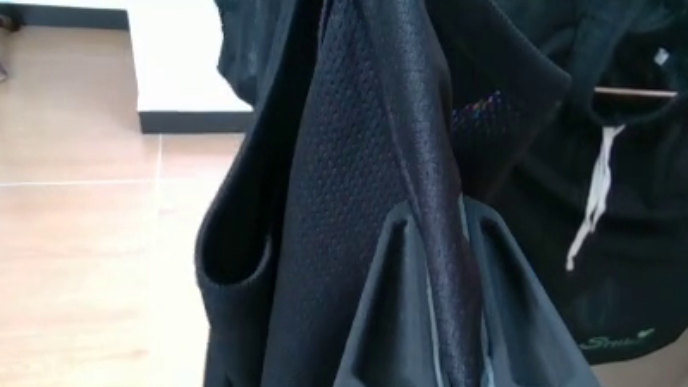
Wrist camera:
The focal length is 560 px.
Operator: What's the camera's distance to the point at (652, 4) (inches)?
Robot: The depth is 19.0 in.
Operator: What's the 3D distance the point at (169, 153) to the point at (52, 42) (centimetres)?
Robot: Straight line: 73.5 cm.
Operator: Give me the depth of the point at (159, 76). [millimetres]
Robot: Roughly 1724 mm from the viewpoint.
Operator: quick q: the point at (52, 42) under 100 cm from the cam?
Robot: nope
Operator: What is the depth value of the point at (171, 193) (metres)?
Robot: About 1.592 m from the camera.
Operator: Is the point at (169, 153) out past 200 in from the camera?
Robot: nope
